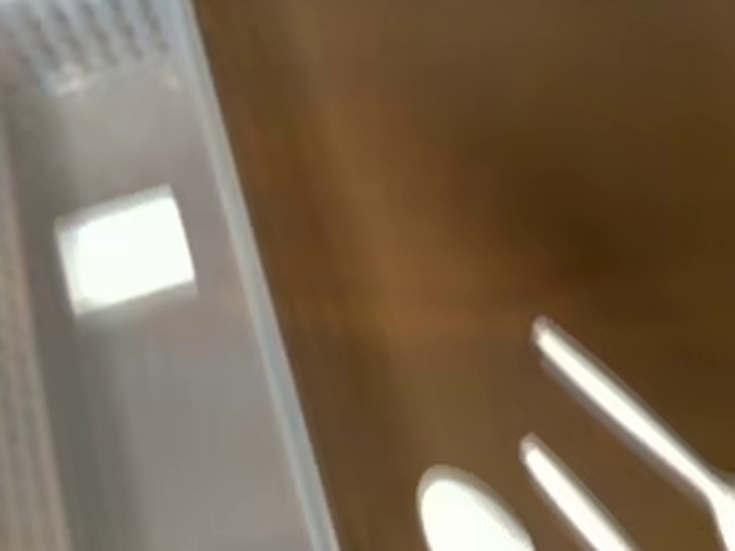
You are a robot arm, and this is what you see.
[request] For this image, determine the depth of the point at (x=214, y=241).
[reply] 0.432 meters
[request] Compute the depth of the point at (x=633, y=117) in camera coordinates.
[reply] 0.446 meters
[request] If I drew a straight line from the point at (x=595, y=174) to the point at (x=320, y=406), how long would it be?
[reply] 0.178 meters
[request] Depth of the point at (x=236, y=482) from the viewer?
[reply] 0.394 meters
